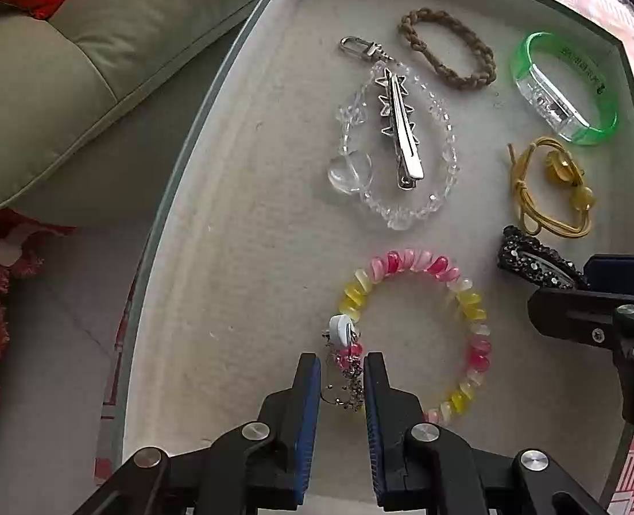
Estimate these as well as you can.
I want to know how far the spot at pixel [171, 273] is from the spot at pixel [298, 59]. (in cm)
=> roughly 11.8 centimetres
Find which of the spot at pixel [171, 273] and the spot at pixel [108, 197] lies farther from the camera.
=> It would be the spot at pixel [108, 197].
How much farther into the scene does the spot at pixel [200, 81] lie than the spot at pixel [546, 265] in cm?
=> Roughly 32.6 centimetres farther from the camera.
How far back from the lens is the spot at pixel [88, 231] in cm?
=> Roughly 75.0 centimetres from the viewpoint.
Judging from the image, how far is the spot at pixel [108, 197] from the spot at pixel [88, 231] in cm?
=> Roughly 39.6 centimetres.
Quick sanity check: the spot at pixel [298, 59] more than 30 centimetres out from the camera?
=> no
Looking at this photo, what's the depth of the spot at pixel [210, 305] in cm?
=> About 14.0 centimetres from the camera.
